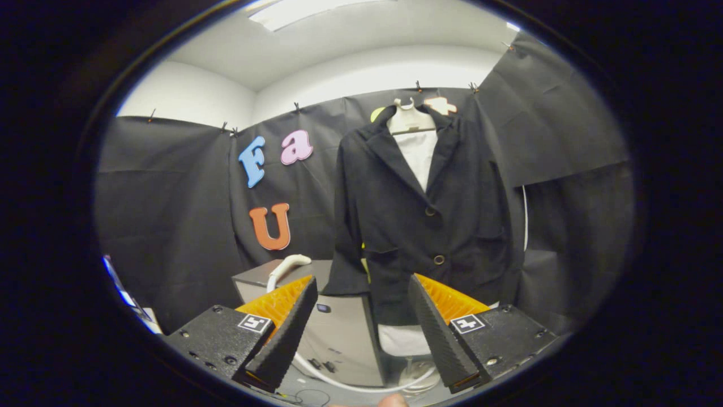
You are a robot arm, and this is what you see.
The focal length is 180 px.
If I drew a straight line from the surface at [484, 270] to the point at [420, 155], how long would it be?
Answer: Straight line: 365 mm.
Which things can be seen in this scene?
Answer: The scene contains a dark jacket on a hanger, colourful letters, black drapes, a grey cabinet, a pale curved object with a hose, and two gripper jaws.
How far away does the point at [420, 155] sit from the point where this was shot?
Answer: 425 mm or so.
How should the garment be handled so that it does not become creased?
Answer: Lift it gently by its hanger.
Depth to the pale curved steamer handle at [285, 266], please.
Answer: 582 mm, roughly.
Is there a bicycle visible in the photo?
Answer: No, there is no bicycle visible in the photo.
